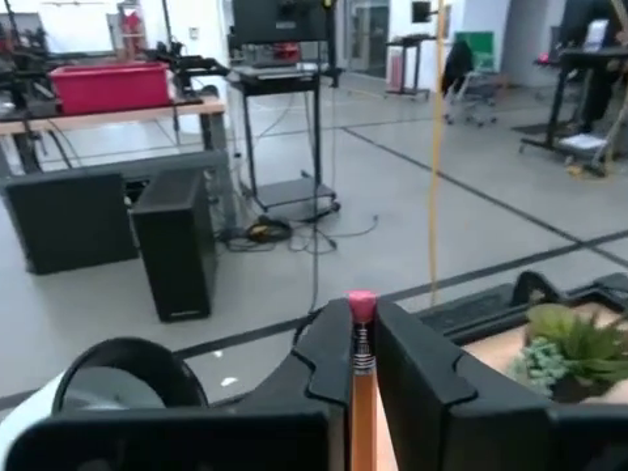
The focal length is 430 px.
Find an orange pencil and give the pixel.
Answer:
(360, 380)

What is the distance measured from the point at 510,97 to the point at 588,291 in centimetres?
653.5

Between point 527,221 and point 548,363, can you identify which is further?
point 527,221

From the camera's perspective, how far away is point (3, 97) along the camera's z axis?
2344mm

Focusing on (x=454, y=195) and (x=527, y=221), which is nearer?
(x=527, y=221)

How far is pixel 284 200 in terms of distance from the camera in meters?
3.048

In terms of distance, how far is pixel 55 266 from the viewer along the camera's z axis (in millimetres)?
2534

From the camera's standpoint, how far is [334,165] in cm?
413.3

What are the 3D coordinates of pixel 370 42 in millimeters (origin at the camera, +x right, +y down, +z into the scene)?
(841, -2839, 6234)

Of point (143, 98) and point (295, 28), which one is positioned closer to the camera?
point (143, 98)

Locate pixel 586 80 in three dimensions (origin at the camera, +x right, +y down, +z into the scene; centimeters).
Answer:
(251.9, -143.1, 384.7)

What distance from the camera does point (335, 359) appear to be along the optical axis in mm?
72

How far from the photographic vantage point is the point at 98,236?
2.525 m

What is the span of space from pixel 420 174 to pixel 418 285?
1813mm

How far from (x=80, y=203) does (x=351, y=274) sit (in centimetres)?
158.7

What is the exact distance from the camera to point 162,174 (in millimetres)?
2236

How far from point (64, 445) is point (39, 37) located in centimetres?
556.2

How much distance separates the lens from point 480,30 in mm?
5799
